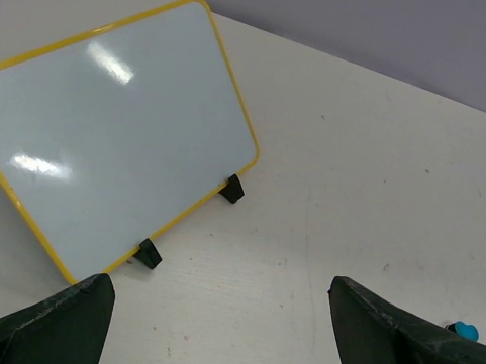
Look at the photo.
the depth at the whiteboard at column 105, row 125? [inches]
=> Roughly 15.4 in.
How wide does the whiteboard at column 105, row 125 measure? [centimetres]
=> Roughly 20.5 cm.
